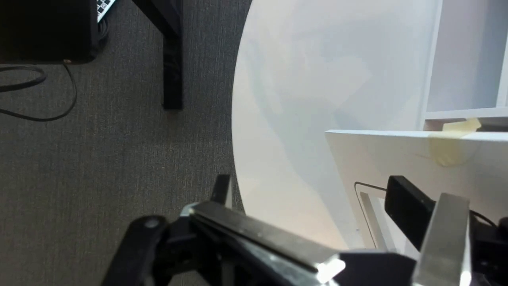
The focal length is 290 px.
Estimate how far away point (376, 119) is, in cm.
42.1
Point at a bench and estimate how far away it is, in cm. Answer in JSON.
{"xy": [285, 99], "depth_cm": 41.5}
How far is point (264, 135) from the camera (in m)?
0.420
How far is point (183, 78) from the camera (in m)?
1.132
